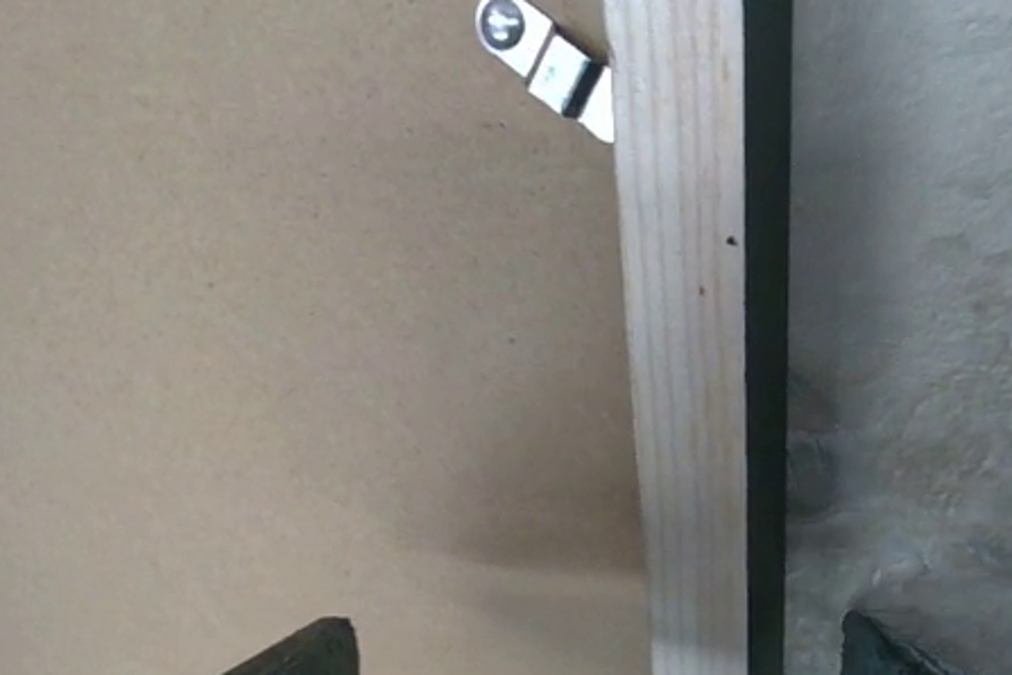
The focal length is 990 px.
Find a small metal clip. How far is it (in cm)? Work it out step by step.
Location: (567, 80)
Opposite edges: (480, 5), (611, 116)
Size in pixels = √((611 - 480)² + (116 - 5)²) = 172 px
Real size ≈ 2.2 cm
Depth = focal length × real size / size in pixels = 990 × 2.2 / 172 = 12.7 cm
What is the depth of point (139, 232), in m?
0.16
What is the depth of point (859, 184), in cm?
11.9
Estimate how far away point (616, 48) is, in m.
0.11
